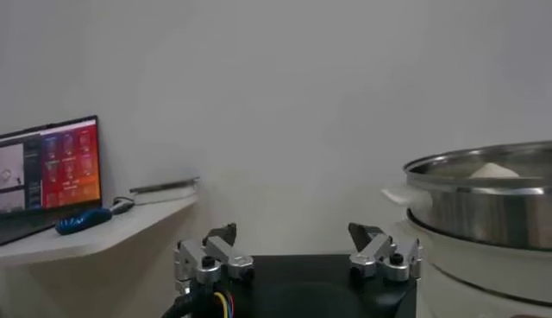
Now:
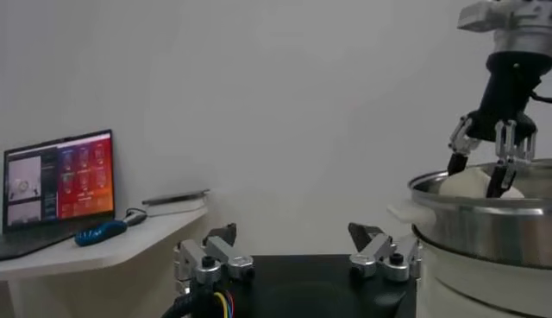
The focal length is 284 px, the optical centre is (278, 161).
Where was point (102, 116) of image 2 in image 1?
[87, 101]
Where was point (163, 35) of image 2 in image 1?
[149, 16]
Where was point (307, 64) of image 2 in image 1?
[300, 46]
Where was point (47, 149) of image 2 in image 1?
[29, 136]
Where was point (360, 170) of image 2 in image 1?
[355, 156]
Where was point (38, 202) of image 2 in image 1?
[21, 191]
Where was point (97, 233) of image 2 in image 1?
[79, 221]
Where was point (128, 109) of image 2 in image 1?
[114, 94]
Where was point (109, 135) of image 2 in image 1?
[95, 121]
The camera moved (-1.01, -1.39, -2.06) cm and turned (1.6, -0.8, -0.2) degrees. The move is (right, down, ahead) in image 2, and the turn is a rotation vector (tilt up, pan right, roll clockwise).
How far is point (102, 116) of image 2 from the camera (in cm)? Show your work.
Same point in image 1: (87, 101)
Lens distortion: small
With the camera's turn undone = (87, 101) rotated by (-1.6, 0.8, 0.2) degrees = (94, 109)
Shift in x = 94 - 102 = -8 px, too small to triangulate
Depth by eye ≈ 77.0 cm
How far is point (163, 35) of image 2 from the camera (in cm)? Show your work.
Same point in image 1: (149, 16)
Lens distortion: small
With the camera's turn undone = (149, 16) rotated by (-1.6, 0.8, 0.2) degrees = (156, 26)
Shift in y = 26 - 35 = -9 px, too small to triangulate
Depth by eye ≈ 73.7 cm
